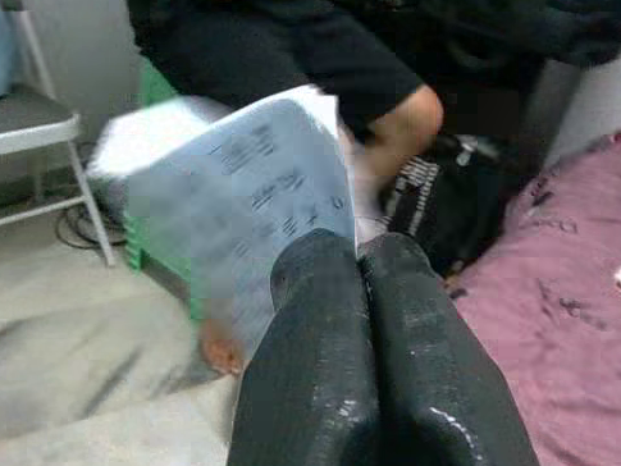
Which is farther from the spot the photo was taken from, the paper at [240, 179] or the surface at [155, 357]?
The surface at [155, 357].
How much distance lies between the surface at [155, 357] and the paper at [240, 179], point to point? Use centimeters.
104.4 cm.
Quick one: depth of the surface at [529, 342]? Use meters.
0.627 m.
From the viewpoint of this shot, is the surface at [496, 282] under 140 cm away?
Yes.
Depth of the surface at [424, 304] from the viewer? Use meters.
0.071 m.
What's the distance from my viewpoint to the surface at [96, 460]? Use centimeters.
89.4 cm.
